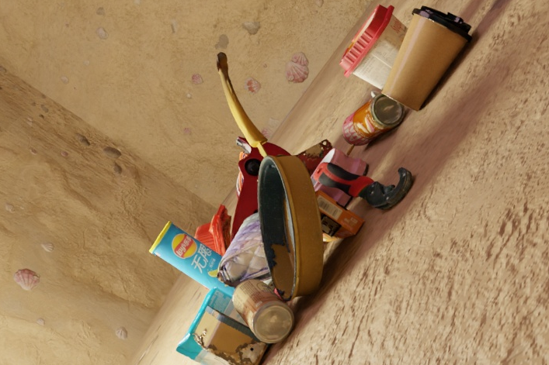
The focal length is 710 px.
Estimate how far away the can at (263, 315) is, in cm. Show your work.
Edge pixels: (242, 282), (285, 338)
Actual size across the line of sight ≈ 9.8 cm
Size in pixels = √((285 - 242)² + (338 - 282)²) = 71 px
Depth = focal length · actual size / size in pixels = 710 · 9.8 / 71 = 98.0 cm
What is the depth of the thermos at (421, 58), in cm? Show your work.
Edge pixels: (448, 13), (410, 109)
Actual size across the line of sight ≈ 14.9 cm
Size in pixels = √((448 - 410)² + (109 - 13)²) = 103 px
Depth = focal length · actual size / size in pixels = 710 · 14.9 / 103 = 102.7 cm
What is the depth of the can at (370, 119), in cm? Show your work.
Edge pixels: (349, 143), (395, 100)
Actual size across the line of sight ≈ 10.3 cm
Size in pixels = √((395 - 349)² + (143 - 100)²) = 63 px
Depth = focal length · actual size / size in pixels = 710 · 10.3 / 63 = 116.1 cm
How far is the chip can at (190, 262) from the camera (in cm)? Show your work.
Edge pixels: (154, 240), (233, 289)
Actual size across the line of sight ≈ 17.9 cm
Size in pixels = √((233 - 154)² + (289 - 240)²) = 93 px
Depth = focal length · actual size / size in pixels = 710 · 17.9 / 93 = 136.7 cm
